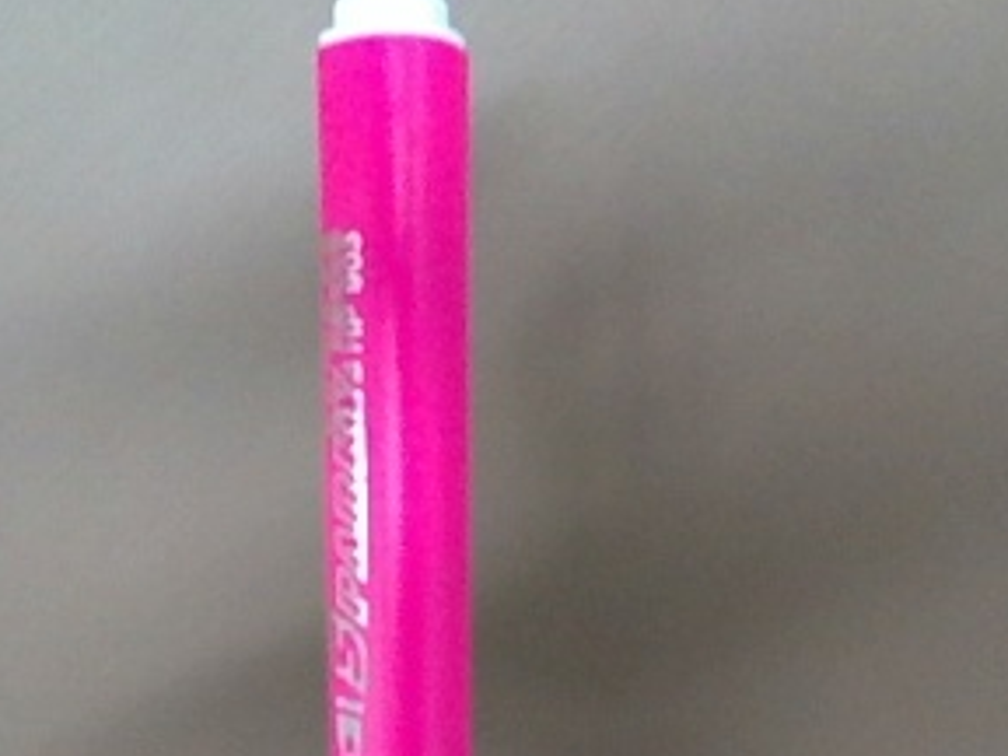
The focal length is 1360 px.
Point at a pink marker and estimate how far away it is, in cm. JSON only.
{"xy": [390, 57], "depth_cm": 13.1}
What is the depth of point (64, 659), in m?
0.253
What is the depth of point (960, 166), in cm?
23.6
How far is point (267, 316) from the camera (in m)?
0.233
